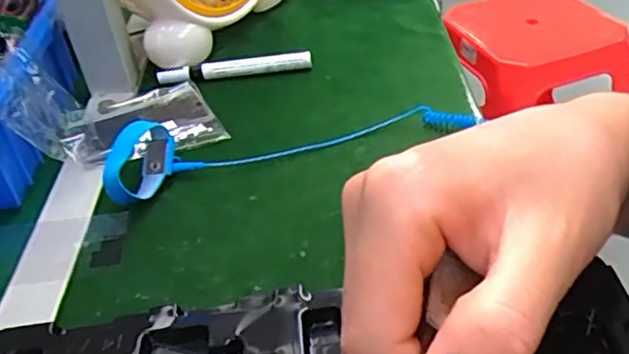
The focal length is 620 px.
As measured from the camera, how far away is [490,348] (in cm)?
14.9

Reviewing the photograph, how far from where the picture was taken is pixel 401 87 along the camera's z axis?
1.758ft

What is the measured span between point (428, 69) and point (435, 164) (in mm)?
392

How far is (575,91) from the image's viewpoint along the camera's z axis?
45.32 inches

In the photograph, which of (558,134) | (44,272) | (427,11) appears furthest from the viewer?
(427,11)

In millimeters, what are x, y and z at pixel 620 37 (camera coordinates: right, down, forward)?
(546, -250, 1118)

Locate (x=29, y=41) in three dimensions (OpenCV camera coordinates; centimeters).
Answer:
(-22.5, -10.7, 49.2)

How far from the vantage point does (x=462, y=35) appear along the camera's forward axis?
1176 mm

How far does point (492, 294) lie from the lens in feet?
0.505

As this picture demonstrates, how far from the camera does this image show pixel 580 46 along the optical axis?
1.121 meters

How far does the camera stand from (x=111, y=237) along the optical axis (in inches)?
16.93

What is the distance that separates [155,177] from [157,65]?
0.159m

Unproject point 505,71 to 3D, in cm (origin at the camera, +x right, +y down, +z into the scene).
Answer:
(34.8, -19.2, 113.6)

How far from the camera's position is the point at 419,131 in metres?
0.488

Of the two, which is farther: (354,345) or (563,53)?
(563,53)

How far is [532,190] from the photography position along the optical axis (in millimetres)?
172

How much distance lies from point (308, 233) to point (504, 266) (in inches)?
10.42

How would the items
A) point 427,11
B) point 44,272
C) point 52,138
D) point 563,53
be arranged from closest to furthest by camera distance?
point 44,272, point 52,138, point 427,11, point 563,53

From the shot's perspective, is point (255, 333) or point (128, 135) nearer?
point (255, 333)

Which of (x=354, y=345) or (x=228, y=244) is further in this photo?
(x=228, y=244)

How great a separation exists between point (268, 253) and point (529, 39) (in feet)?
3.010

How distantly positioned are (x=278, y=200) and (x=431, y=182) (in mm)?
286

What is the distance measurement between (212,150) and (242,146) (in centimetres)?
2.4
